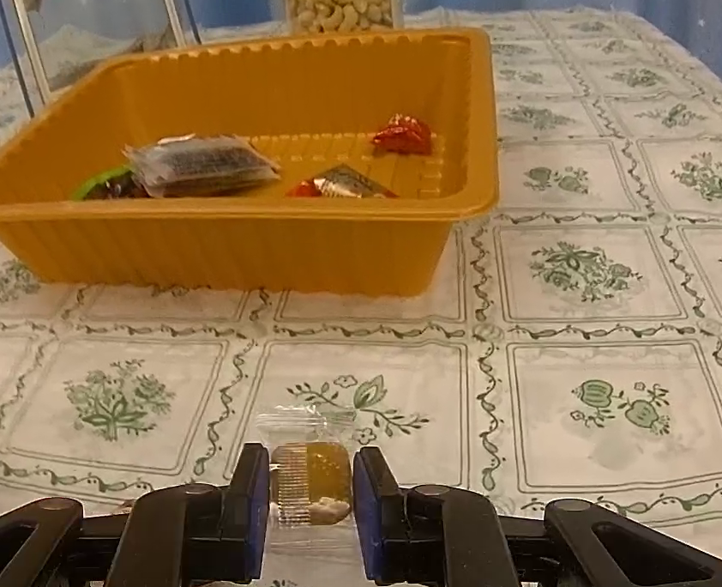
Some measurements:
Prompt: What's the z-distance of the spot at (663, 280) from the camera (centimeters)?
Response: ~27.7 centimeters

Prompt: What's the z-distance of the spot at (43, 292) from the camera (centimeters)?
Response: ~31.4 centimeters

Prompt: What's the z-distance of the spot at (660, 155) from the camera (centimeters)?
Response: ~36.5 centimeters

